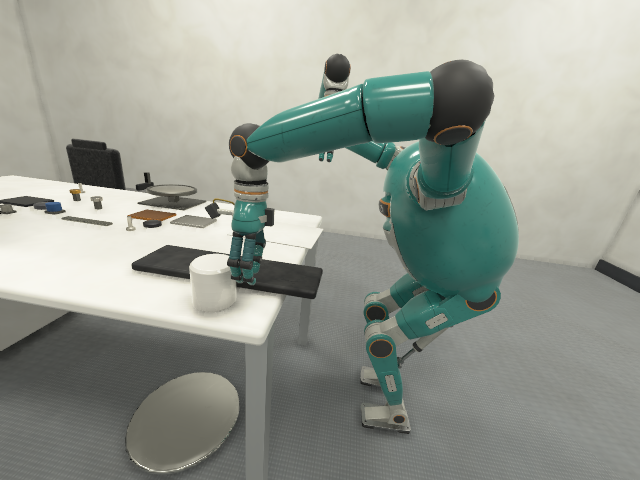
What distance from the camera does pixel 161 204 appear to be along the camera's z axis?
1.14 metres

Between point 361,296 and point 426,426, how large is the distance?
974 mm

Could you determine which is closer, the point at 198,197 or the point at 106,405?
the point at 106,405

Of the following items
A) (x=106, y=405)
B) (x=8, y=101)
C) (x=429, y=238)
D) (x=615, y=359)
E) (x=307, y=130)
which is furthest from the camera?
(x=8, y=101)

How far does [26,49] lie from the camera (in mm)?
3066

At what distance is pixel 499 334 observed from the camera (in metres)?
1.73

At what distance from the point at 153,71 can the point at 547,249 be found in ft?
16.26

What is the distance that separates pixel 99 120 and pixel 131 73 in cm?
75.3

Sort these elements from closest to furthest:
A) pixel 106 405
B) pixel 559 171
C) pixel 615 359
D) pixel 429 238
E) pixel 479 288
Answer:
pixel 429 238 < pixel 479 288 < pixel 106 405 < pixel 615 359 < pixel 559 171

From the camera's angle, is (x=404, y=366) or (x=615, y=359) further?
(x=615, y=359)

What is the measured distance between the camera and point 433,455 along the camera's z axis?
1.00 m

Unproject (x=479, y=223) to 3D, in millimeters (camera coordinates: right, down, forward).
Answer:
(423, -44, 698)

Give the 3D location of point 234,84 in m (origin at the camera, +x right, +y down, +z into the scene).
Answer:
(-0.947, -1.722, 2.913)

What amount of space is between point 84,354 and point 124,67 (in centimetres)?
326.0

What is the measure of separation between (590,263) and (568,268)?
318 millimetres

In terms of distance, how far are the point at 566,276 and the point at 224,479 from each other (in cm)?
348.3

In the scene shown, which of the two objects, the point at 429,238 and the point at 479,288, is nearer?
the point at 429,238

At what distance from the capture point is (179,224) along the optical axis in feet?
3.12

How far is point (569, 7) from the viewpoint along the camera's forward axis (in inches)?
91.60

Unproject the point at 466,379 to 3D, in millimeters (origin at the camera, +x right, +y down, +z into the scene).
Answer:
(757, 721, 1359)

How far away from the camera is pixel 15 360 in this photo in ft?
3.96

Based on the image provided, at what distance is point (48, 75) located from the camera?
3.16 metres

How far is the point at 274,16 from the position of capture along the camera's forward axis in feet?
8.69
